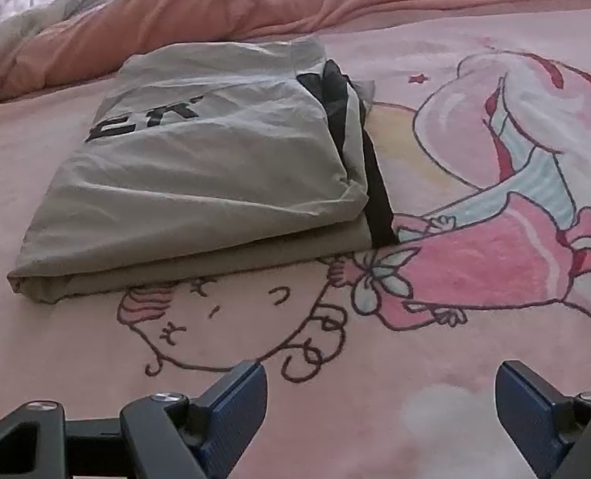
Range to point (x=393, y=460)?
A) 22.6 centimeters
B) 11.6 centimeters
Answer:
A)
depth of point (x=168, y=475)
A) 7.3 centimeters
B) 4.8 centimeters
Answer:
A)
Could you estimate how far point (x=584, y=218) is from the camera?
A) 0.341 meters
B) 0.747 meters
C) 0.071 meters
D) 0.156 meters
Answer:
A)
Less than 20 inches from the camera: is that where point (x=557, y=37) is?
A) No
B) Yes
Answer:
A)
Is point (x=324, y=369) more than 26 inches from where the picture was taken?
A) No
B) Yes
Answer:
A)
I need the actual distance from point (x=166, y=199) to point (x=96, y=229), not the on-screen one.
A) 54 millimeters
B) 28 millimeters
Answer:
A)
